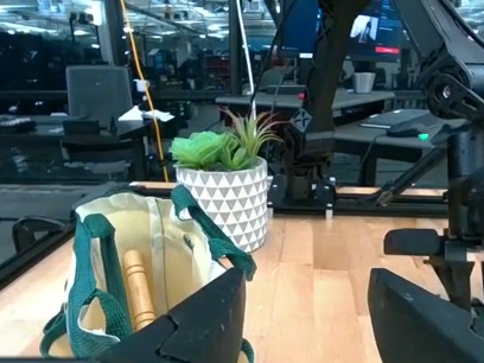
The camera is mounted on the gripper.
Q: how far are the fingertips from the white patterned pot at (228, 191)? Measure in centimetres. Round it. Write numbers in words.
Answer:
forty-two centimetres
